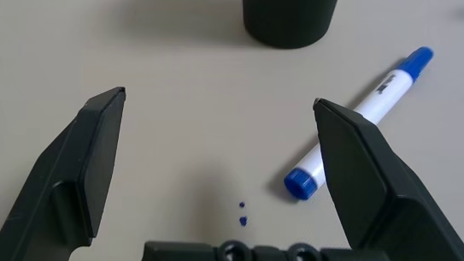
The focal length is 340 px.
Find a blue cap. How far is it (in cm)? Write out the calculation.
Position in the image: (302, 185)
Edges: (291, 193), (309, 175)
Size in pixels = √((309 − 291)² + (193 − 175)²) = 25 px
Real size ≈ 1.2 cm
Distance from the camera = focal length × real size / size in pixels = 340 × 1.2 / 25 = 16.3 cm
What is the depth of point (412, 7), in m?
0.227
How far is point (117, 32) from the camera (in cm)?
26.6
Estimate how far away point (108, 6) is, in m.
0.291
